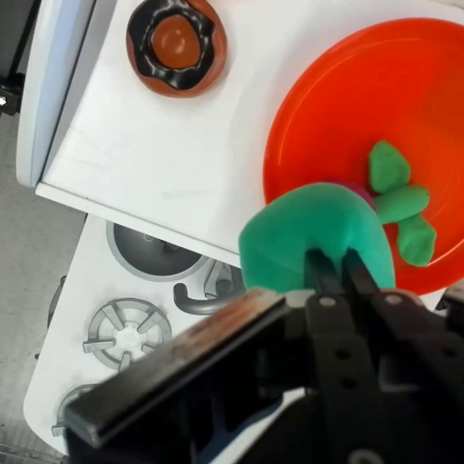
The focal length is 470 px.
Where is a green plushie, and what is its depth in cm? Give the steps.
Location: (390, 171)
Edges: (388, 143), (390, 190)
Span in pixels = sqrt((390 - 388)^2 + (190 - 143)^2) = 47 px
Actual span: about 3.1 cm
Distance = focal length * actual span / span in pixels = 470 * 3.1 / 47 = 31.0 cm
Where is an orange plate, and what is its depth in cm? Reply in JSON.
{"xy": [416, 84], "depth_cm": 30.5}
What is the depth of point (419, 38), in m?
0.292
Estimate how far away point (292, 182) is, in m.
0.319
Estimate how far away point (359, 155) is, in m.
0.318
